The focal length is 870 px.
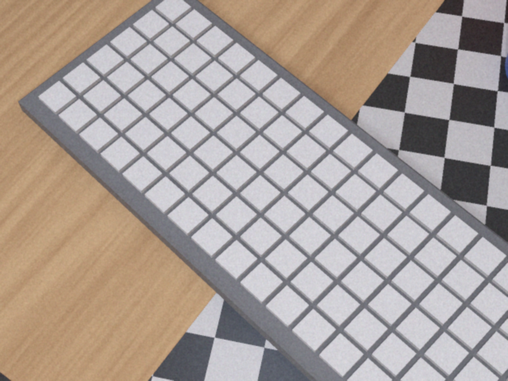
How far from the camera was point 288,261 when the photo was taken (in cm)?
47.0

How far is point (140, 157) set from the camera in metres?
0.505

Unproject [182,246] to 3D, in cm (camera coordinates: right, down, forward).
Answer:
(-3.9, 3.1, 47.8)

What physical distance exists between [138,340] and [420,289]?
15.3 cm

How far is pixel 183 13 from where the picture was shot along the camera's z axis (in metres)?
0.552

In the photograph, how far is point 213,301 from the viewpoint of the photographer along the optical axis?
47.8 cm

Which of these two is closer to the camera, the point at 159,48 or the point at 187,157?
the point at 187,157

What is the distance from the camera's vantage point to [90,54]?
54.0 cm

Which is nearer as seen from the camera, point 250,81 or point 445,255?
point 445,255

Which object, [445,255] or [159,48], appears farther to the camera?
[159,48]

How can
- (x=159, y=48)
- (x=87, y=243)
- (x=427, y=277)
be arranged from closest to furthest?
(x=427, y=277) → (x=87, y=243) → (x=159, y=48)

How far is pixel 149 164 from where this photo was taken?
0.499m

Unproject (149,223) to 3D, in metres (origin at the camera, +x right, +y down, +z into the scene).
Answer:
(-0.058, 0.018, 0.487)

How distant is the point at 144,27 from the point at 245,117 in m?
0.092

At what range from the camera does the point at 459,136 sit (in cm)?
52.6

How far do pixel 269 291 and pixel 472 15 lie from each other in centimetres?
24.1

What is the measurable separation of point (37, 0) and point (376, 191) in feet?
0.861

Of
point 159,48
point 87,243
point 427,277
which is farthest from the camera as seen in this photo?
point 159,48

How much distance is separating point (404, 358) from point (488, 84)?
0.194 meters

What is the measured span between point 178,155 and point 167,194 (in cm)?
2.6

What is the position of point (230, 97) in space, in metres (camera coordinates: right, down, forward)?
(-0.014, -0.056, 0.521)

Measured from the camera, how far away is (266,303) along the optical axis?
462 millimetres

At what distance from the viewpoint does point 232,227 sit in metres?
0.480
